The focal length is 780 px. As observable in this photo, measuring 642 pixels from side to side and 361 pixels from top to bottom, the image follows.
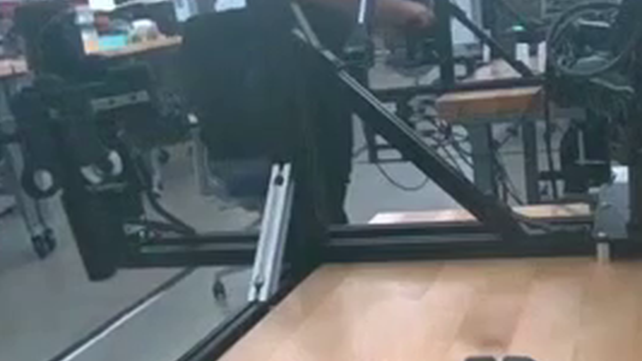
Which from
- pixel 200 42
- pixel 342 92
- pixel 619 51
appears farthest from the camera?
pixel 200 42

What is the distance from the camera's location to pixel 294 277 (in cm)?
79.7

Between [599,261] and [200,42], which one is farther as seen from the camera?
[200,42]

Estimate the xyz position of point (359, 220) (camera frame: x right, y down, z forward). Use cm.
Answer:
(4.7, 4.7, 91.0)

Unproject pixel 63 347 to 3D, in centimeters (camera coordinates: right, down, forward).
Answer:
(-91.9, 61.3, 293.9)

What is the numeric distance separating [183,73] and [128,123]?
0.097m

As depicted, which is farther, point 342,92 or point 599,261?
point 342,92

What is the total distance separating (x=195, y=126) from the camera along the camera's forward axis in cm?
90.6

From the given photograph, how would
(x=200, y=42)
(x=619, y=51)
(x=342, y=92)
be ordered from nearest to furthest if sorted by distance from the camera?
(x=619, y=51), (x=342, y=92), (x=200, y=42)

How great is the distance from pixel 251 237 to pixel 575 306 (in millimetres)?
397

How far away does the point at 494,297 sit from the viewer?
660 millimetres

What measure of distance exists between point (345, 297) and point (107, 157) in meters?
0.290

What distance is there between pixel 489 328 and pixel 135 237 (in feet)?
1.510

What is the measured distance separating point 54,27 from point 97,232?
211mm

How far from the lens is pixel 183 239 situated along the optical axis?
917 mm

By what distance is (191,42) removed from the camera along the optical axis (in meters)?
0.878

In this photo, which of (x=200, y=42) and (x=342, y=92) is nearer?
(x=342, y=92)

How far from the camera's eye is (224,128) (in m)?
0.874

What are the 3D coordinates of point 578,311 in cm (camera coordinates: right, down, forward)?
(20.7, 10.4, 60.0)

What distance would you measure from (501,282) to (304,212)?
227mm

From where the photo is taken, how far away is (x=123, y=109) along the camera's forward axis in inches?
32.92

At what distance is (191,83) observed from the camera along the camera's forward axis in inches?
35.26

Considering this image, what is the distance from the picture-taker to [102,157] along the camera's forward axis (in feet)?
2.723
